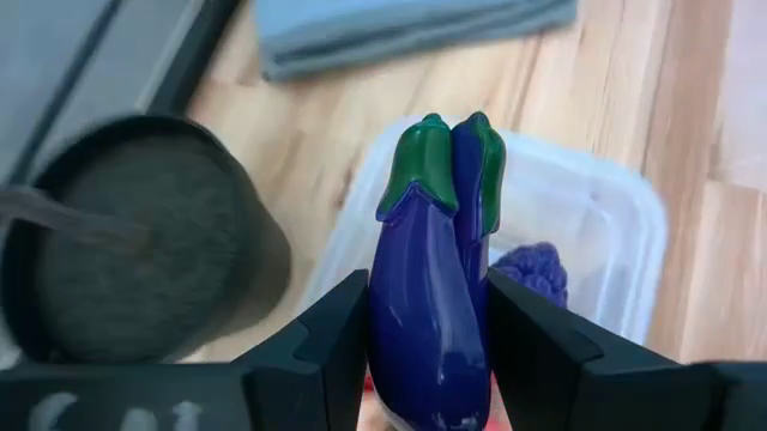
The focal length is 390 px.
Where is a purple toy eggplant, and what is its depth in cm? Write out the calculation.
Location: (477, 143)
Edge pixels: (478, 113), (478, 323)
Apparent size = 323 - 113 = 210 px
Actual size ≈ 4.8 cm
Depth = focal length · actual size / apparent size = 390 · 4.8 / 210 = 8.9 cm
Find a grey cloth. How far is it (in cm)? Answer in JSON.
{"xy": [333, 34], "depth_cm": 27.3}
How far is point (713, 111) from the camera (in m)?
0.24
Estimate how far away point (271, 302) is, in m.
0.23
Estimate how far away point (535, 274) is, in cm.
18.7
